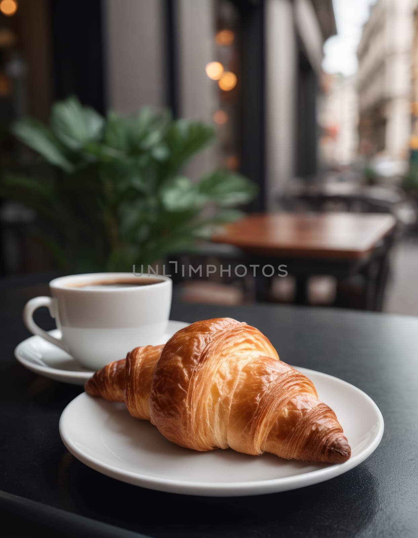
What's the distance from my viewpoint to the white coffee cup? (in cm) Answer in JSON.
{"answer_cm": 59.5}
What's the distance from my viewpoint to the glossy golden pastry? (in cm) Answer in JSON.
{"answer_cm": 47.2}
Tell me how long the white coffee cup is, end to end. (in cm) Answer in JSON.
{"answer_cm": 11.0}
